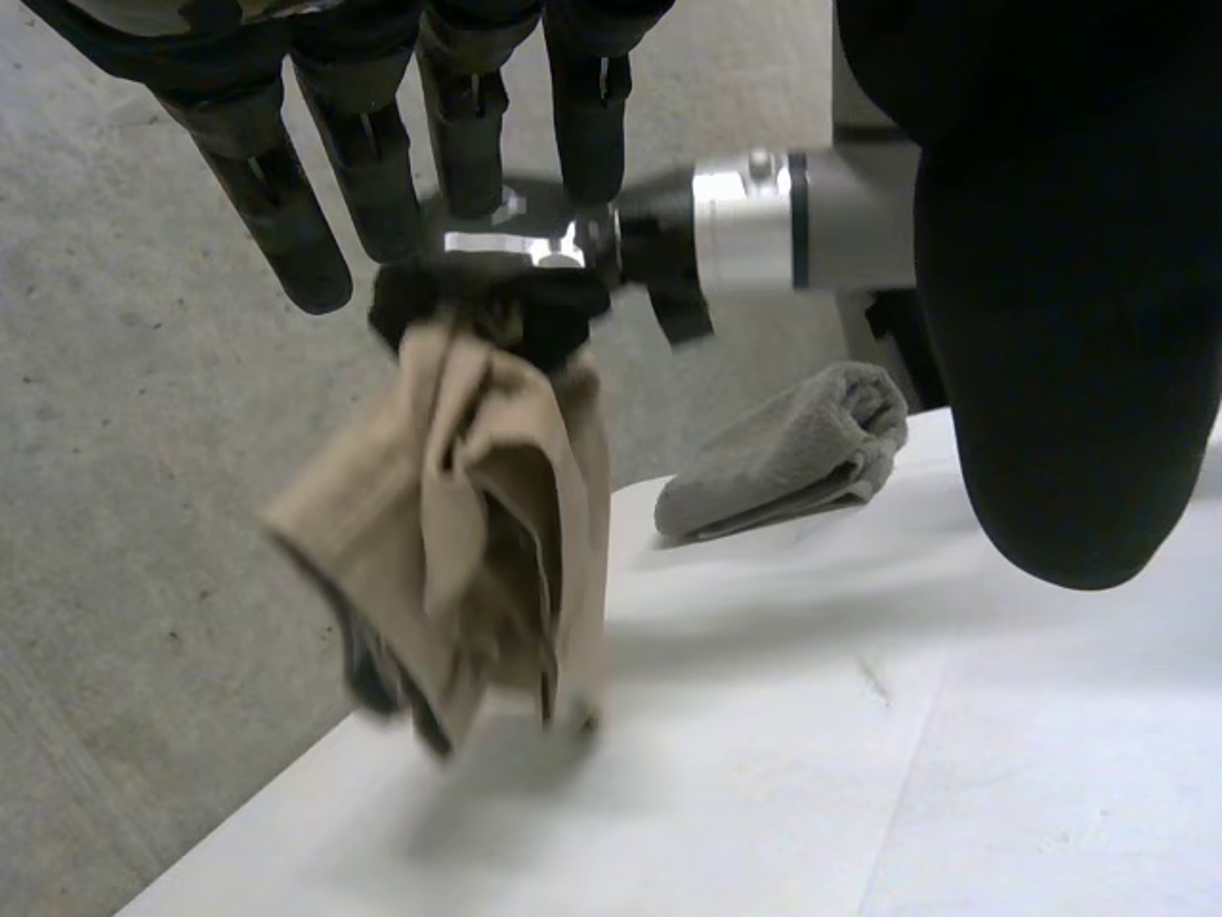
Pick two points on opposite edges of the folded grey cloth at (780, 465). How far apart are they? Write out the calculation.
Physical size ~ 9.8 cm
Edges: (751, 415), (809, 514)
Size in pixels = sqrt((809 - 751)**2 + (514 - 415)**2) = 115 px
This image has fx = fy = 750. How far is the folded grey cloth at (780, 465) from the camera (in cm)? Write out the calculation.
Depth = focal length * physical size / size in pixels = 750 * 9.8 / 115 = 63.9 cm
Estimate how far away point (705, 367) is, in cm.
126.3
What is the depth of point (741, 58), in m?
1.56
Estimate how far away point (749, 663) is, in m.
0.47
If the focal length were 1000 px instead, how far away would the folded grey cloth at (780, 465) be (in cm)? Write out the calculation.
Depth = focal length * physical size / size in pixels = 1000 * 9.8 / 115 = 85.2 cm
